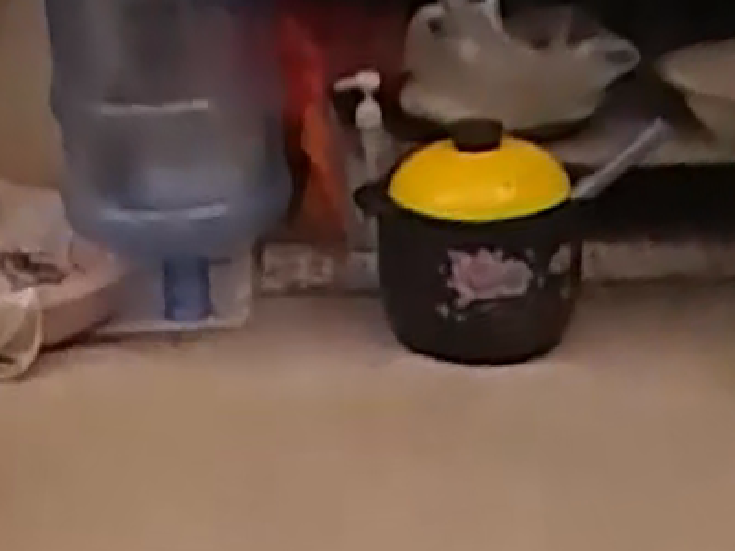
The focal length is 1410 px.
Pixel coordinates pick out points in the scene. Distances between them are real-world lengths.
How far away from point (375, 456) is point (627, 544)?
0.310 meters

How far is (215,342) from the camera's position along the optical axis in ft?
5.509

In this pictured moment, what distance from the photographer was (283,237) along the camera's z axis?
1898 mm

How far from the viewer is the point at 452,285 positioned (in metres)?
1.479

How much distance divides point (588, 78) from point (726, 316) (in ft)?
1.112

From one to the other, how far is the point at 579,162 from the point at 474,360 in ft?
0.884

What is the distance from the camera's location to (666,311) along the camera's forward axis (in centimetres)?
160.5

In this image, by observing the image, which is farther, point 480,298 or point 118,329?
point 118,329

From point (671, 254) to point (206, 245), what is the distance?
603 mm

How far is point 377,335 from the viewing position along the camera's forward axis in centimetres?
158.3

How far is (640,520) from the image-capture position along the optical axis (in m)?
1.276

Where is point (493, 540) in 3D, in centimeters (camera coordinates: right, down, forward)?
(11.9, 25.1, 134.7)

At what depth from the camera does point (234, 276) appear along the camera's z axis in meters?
1.693

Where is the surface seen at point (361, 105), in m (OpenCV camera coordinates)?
(-0.008, -0.209, 1.726)

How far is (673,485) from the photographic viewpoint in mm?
1330

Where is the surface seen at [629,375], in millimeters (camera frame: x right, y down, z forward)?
(273, 104, 1475)

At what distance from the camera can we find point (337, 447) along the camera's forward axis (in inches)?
58.30

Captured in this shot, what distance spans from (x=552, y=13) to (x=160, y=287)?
563 millimetres

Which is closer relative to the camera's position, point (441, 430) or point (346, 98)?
point (441, 430)

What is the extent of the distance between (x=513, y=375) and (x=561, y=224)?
0.576 feet

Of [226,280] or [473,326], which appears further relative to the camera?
[226,280]
